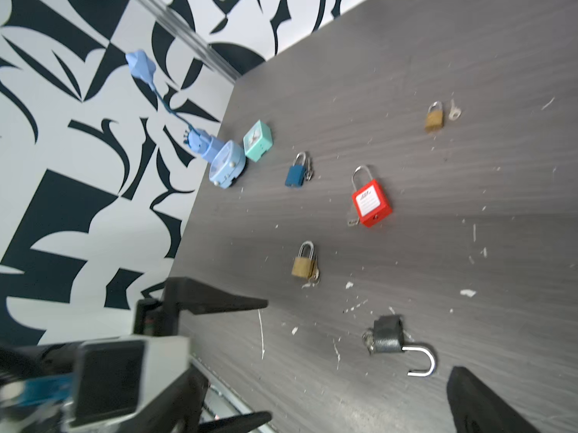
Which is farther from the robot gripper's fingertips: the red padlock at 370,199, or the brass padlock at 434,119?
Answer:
brass padlock
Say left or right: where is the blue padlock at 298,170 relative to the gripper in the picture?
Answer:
left
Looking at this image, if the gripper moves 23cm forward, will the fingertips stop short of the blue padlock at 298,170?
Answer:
Yes.
